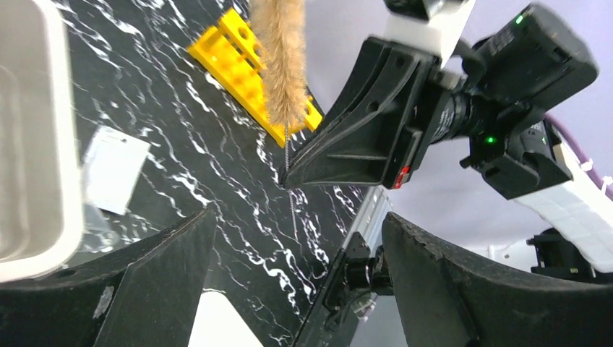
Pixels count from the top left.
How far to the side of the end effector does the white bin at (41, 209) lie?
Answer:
Left by 20.0 centimetres.
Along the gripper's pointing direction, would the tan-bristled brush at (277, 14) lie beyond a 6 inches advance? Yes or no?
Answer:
No.
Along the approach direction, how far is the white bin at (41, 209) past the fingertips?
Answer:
5.2 centimetres.
